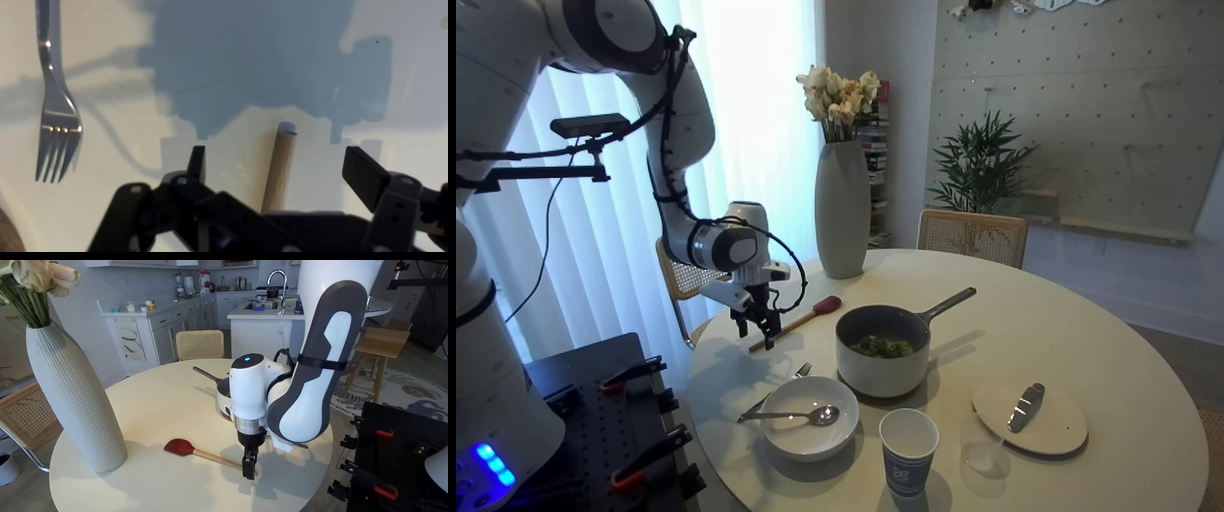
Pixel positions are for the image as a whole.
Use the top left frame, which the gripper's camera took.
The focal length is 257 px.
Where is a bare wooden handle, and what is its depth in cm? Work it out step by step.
Location: (279, 164)
Endpoints: (269, 166), (291, 170)
Span in pixels = sqrt((291 - 269)^2 + (170 - 166)^2) = 22 px
Physical span: about 1.5 cm
Depth = focal length * physical span / span in pixels = 257 * 1.5 / 22 = 17.5 cm
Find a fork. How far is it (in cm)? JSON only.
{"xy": [59, 118], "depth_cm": 17.6}
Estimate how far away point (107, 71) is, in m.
0.170
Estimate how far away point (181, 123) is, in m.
0.179
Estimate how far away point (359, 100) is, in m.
0.172
